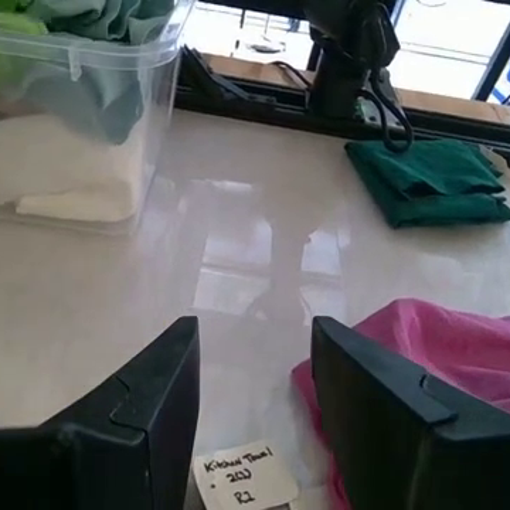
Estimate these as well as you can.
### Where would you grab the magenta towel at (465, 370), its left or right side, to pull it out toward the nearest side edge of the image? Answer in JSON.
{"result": "right"}

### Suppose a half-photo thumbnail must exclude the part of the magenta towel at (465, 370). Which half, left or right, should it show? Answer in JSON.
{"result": "left"}

